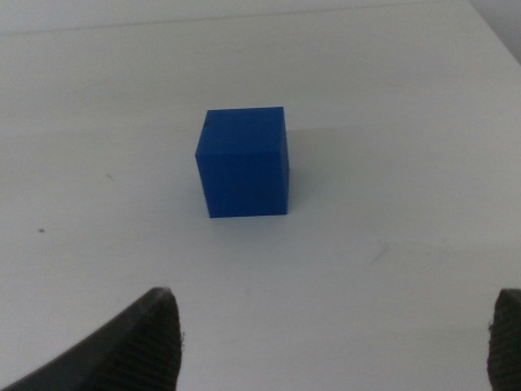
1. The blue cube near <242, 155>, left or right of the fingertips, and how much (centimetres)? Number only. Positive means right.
-4.5
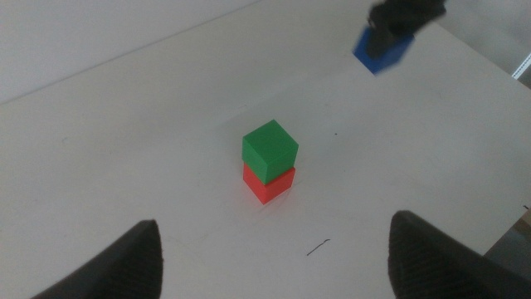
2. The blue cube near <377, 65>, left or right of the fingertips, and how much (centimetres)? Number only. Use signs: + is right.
13.8
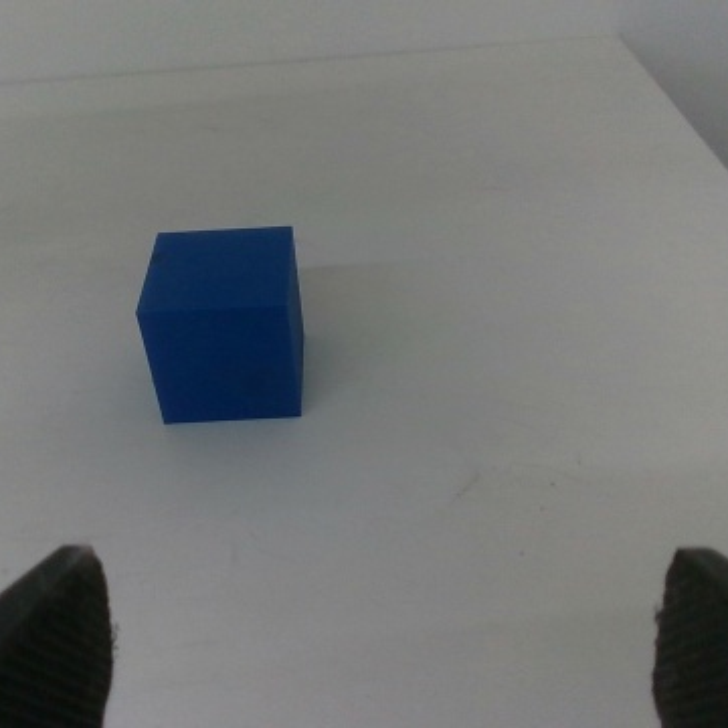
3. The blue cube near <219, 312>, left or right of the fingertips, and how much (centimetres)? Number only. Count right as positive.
-4.5
